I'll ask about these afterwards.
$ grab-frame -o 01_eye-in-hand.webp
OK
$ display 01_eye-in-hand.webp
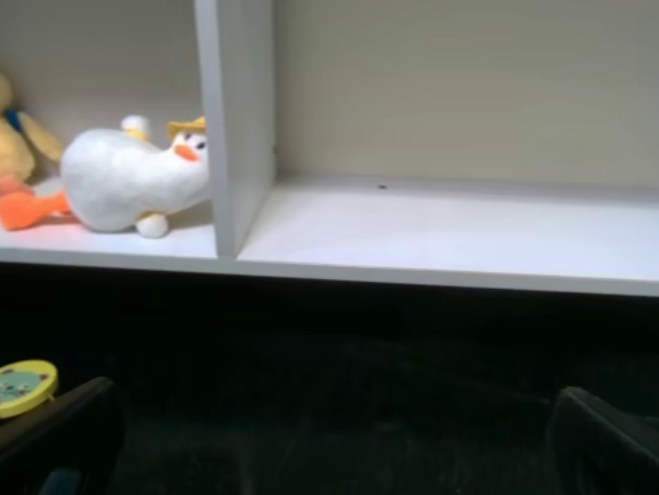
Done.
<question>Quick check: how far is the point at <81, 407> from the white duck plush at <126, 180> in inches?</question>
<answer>Around 10.2 in.</answer>
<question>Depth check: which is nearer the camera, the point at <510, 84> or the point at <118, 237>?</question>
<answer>The point at <118, 237>, by the look of it.</answer>
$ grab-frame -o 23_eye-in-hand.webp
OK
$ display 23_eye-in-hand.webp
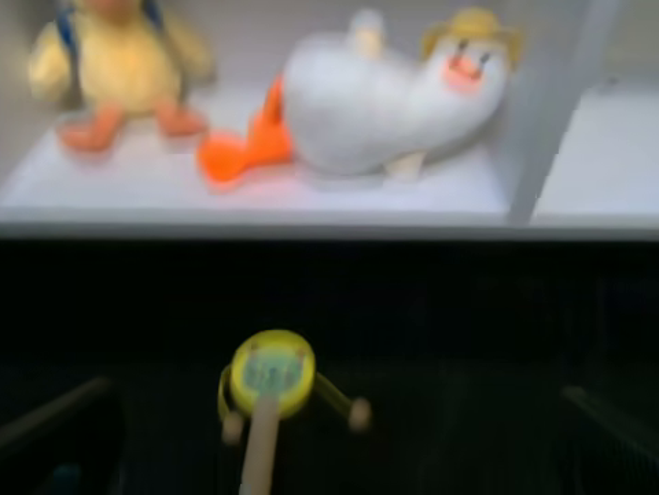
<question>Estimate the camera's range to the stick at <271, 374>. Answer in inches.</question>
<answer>10.2 in or so.</answer>
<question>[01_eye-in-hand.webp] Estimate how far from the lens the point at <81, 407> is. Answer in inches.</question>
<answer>Its depth is about 3.2 in.</answer>
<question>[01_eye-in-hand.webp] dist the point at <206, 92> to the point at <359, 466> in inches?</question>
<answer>approx 9.4 in</answer>
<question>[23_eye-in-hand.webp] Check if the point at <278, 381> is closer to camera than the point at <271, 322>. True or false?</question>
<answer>true</answer>
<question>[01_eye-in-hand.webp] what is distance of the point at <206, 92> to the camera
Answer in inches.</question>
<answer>Around 10.3 in.</answer>
